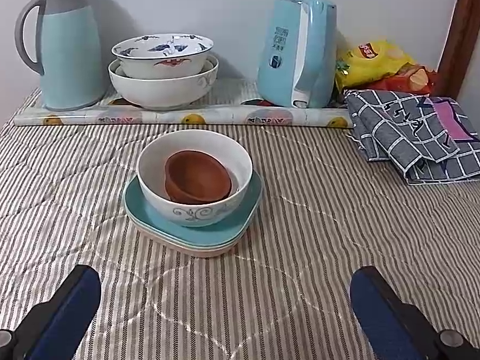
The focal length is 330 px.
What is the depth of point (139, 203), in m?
0.359
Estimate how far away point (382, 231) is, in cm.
38.7
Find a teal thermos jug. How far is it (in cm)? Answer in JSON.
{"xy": [69, 45], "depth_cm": 48.5}
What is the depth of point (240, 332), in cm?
28.3
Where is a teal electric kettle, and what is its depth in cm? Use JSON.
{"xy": [299, 53], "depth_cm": 50.7}
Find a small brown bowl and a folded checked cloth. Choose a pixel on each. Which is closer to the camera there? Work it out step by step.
Small brown bowl: at (197, 175), depth ~ 35.7 cm
Folded checked cloth: at (421, 137), depth ~ 49.4 cm
Depths: 35.7 < 49.4
Answer: small brown bowl
